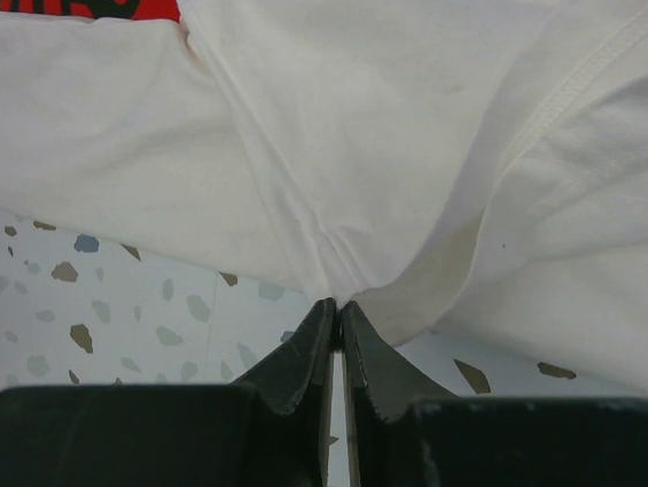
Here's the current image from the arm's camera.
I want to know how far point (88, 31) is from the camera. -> Roughly 8.4 in.
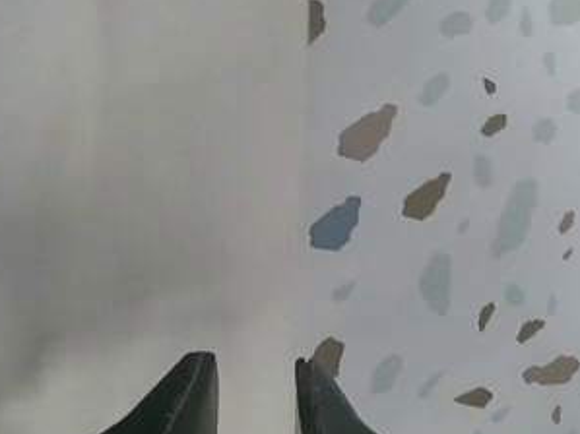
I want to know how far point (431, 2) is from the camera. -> Roughly 8.1 in.
